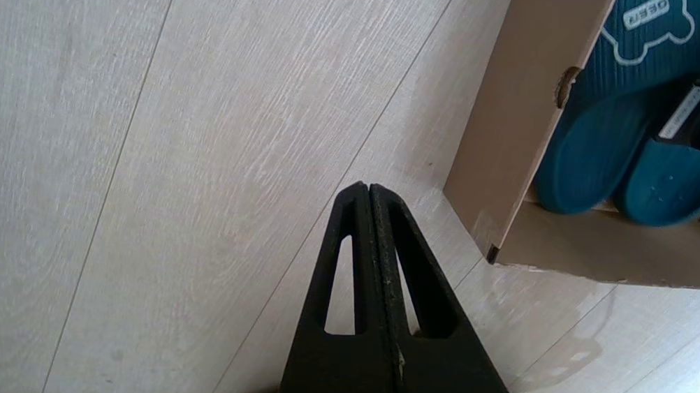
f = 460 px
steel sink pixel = can't see any steel sink
far object pixel (93, 3) vs pixel (573, 304) = pixel (573, 304)
can see the shoebox = 1
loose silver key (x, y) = not visible
